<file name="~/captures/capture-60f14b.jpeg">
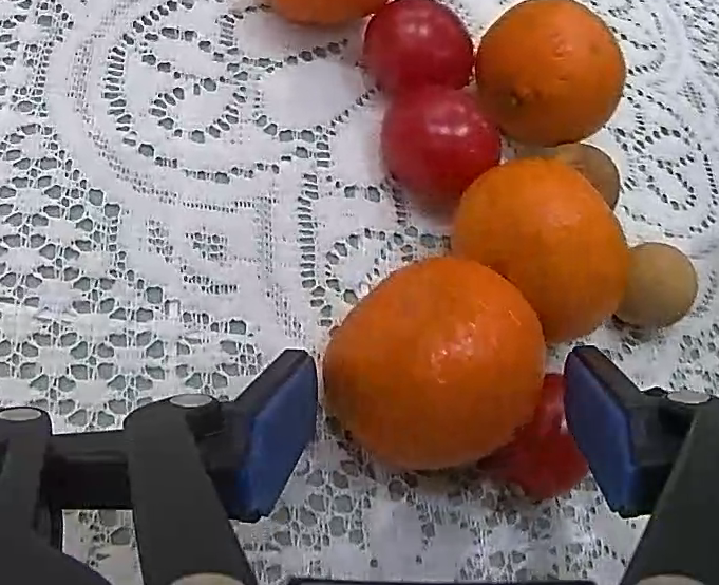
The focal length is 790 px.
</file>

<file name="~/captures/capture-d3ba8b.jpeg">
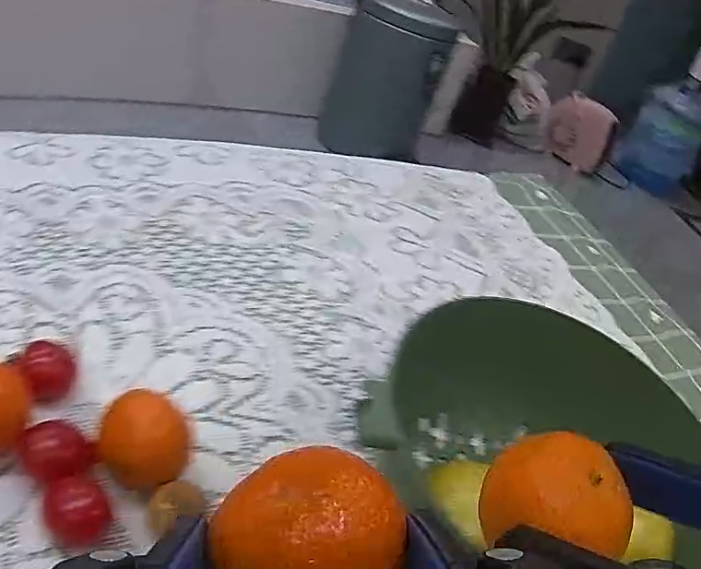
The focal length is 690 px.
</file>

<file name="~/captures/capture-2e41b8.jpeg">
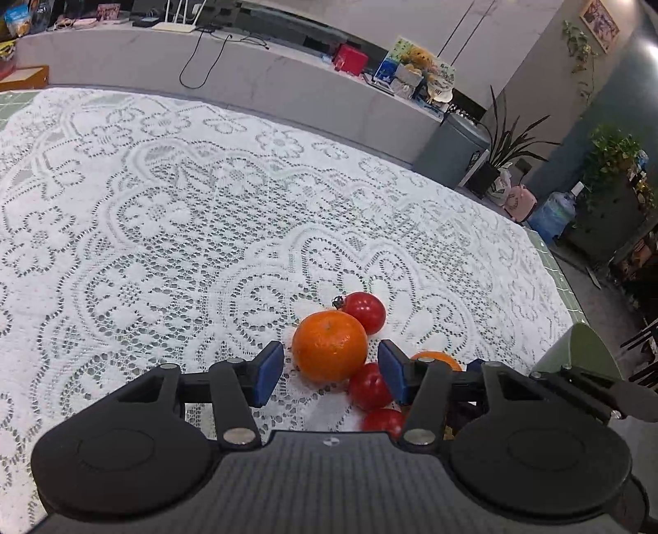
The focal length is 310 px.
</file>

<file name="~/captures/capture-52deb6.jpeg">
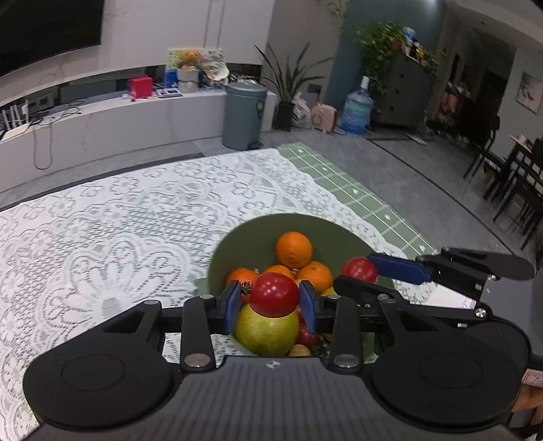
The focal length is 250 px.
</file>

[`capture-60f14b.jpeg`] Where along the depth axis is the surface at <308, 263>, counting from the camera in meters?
0.195 metres
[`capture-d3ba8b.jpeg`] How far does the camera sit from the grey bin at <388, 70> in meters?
1.545 metres
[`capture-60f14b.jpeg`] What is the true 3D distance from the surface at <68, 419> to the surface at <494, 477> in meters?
0.100 metres
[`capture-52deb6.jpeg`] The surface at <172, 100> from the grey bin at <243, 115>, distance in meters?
0.446 metres
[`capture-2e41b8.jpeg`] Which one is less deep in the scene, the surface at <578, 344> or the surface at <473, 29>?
the surface at <578, 344>
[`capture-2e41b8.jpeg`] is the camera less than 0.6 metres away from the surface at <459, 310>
yep
